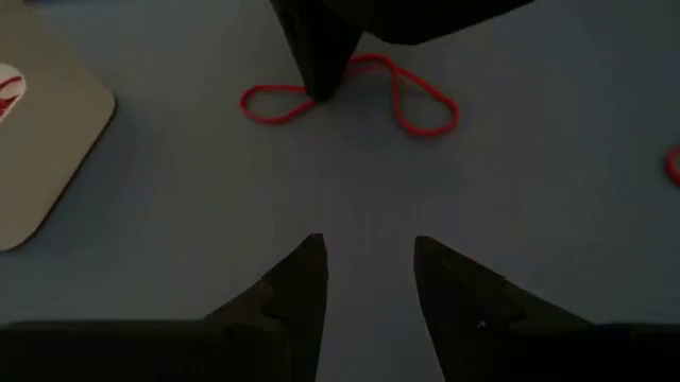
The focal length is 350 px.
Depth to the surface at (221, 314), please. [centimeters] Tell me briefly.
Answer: 6.1 cm.
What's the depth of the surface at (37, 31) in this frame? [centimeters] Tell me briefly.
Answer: Around 18.2 cm.
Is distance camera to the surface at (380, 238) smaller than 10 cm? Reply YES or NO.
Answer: NO.
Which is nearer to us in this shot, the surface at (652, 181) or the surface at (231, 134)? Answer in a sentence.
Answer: That's the surface at (652, 181).
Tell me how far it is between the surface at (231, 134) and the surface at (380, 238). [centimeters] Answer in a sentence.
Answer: I'd say 11.1 cm.
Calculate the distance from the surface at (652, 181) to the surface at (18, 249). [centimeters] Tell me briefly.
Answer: About 33.4 cm, straight-line.
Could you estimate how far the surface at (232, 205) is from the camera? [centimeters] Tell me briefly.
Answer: Roughly 18.4 cm.
